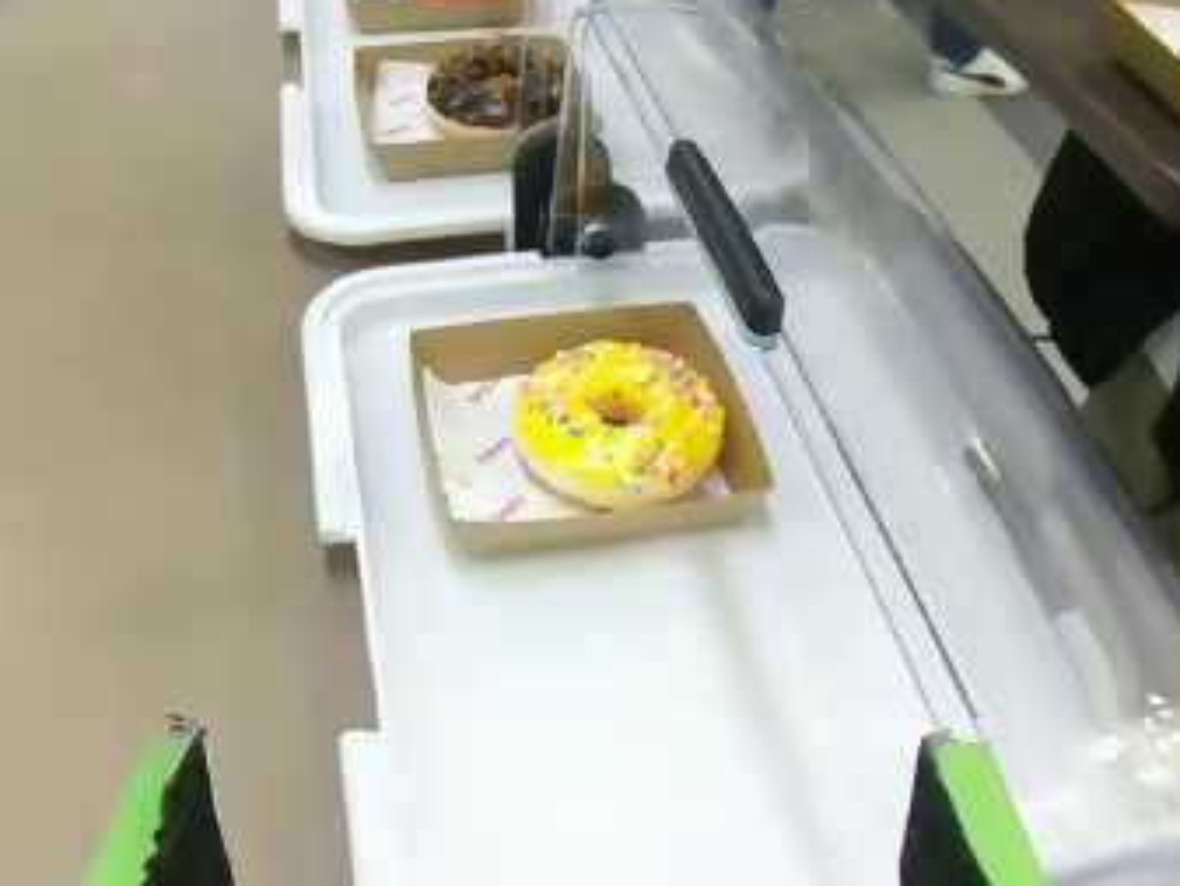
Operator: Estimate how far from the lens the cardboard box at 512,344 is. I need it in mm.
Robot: The camera is 616mm from the cardboard box at 512,344.
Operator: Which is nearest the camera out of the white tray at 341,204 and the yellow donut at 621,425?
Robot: It looks like the yellow donut is nearer.
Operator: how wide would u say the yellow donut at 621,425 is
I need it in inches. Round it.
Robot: Probably around 3in.
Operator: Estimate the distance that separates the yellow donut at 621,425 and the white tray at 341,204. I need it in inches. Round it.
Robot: Estimated: 10in.
